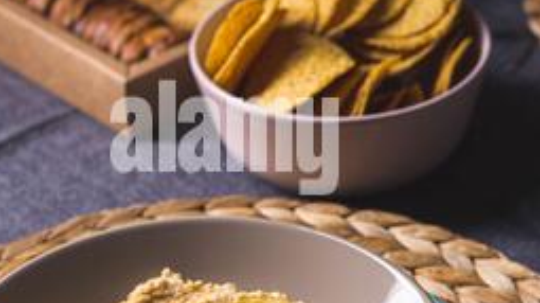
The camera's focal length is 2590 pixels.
What's the depth to the tortilla chip at column 295, row 68? Answer in meters.
1.34 metres
hey which is further back, pixel column 3, row 168 or pixel column 293, row 263
pixel column 3, row 168
Depth estimate for the bowl of tortilla chips at column 344, row 77, please. Answer in meters.
1.34 metres
